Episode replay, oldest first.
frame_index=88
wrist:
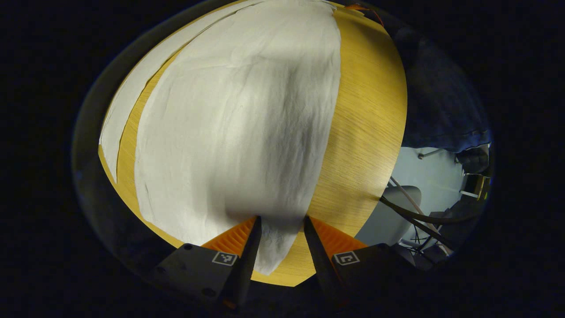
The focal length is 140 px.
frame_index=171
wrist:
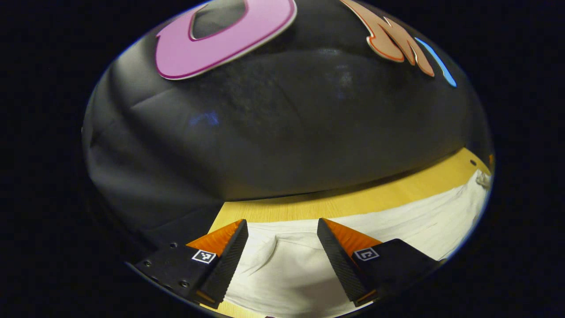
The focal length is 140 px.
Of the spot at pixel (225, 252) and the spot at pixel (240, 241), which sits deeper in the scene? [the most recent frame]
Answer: the spot at pixel (240, 241)
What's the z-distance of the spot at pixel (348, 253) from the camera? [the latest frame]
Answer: around 74 millimeters
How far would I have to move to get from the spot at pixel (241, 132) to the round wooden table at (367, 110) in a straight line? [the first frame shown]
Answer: around 129 millimeters
